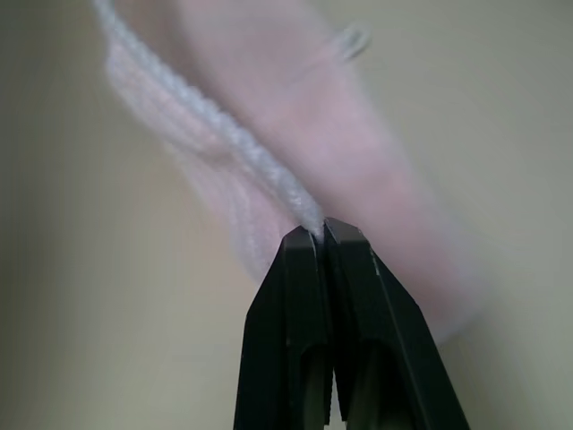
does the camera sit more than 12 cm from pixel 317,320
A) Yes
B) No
B
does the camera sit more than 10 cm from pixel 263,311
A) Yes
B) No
B
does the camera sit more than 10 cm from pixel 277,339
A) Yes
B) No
B
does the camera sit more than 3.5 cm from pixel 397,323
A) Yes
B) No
A
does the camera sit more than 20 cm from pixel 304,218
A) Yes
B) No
B
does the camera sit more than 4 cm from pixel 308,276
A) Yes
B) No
A
